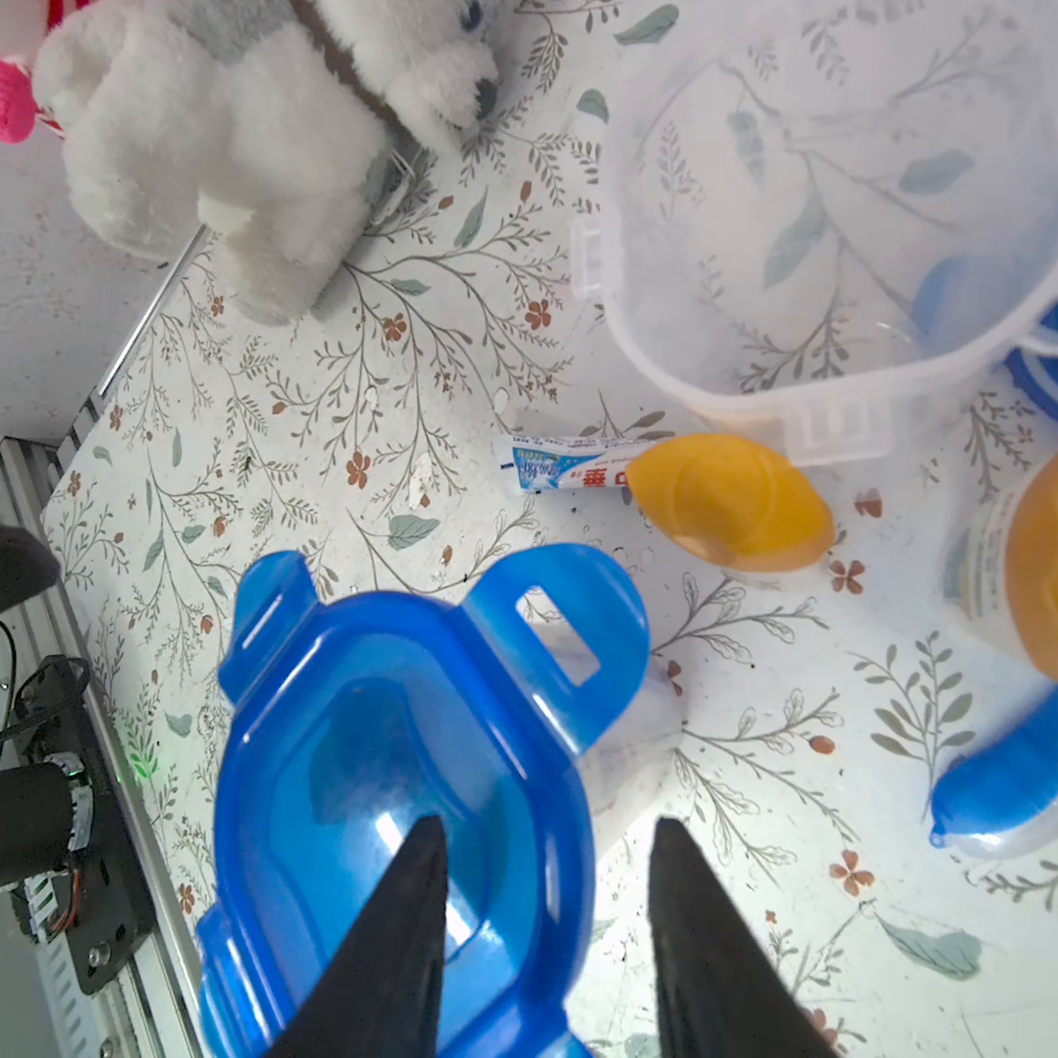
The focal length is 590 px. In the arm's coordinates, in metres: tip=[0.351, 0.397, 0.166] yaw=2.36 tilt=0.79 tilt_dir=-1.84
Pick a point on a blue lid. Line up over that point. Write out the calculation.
Blue lid: at (410, 707)
Going straight down, the gripper lands at: (552, 854)
Offset right in the picture ≈ -0.030 m
Offset up in the picture ≈ 0.020 m
Picture right, in the arm's axes = (cos(yaw), sin(yaw)) = (cos(2.36), sin(2.36)) = (-0.710, 0.704)
Picture up, in the arm's axes = (-sin(yaw), cos(yaw)) = (-0.704, -0.710)
Move = offset right * picture right + offset up * picture up = -0.030 * (-0.710, 0.704) + 0.020 * (-0.704, -0.710) = (0.007, -0.035) m
Target = tip + move = (0.351, 0.397) + (0.007, -0.035) = (0.358, 0.362) m
Length of the move = sqrt(0.007^2 + (-0.035)^2) = 0.036 m
Lined up to begin with (within 0.02 m)? 0.036 >= 0.02, so no
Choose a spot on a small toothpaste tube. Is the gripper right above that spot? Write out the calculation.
Small toothpaste tube: at (546, 460)
Going straight down, the gripper lands at: (552, 854)
Offset right in the picture ≈ -0.067 m
Offset up in the picture ≈ 0.106 m
Picture right, in the arm's axes = (cos(yaw), sin(yaw)) = (cos(2.36), sin(2.36)) = (-0.710, 0.704)
Picture up, in the arm's axes = (-sin(yaw), cos(yaw)) = (-0.704, -0.710)
Move = offset right * picture right + offset up * picture up = -0.067 * (-0.710, 0.704) + 0.106 * (-0.704, -0.710) = (-0.027, -0.122) m
Target = tip + move = (0.351, 0.397) + (-0.027, -0.122) = (0.324, 0.275) m
Length of the move = sqrt((-0.027)^2 + (-0.122)^2) = 0.125 m
Lined up (within 0.02 m)? 0.125 >= 0.02, so no
